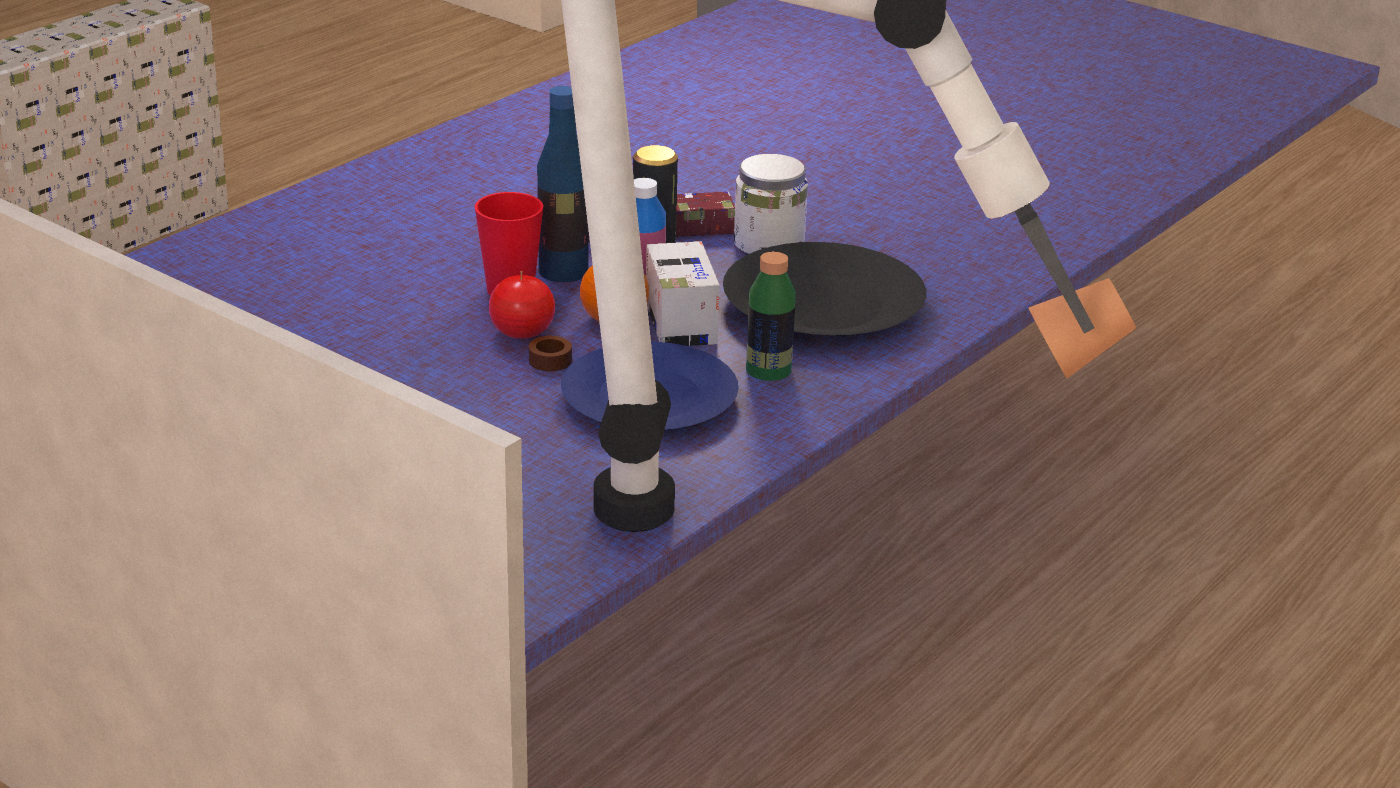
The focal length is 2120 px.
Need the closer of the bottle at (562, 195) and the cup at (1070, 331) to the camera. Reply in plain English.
The cup is in front.
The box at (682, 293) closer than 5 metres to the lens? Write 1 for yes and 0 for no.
1
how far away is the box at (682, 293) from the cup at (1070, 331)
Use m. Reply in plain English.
My estimate is 0.58 metres.
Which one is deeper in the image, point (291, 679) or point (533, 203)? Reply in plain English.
I'd go with point (533, 203).
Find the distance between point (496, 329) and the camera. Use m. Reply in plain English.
Depth: 2.41 metres.
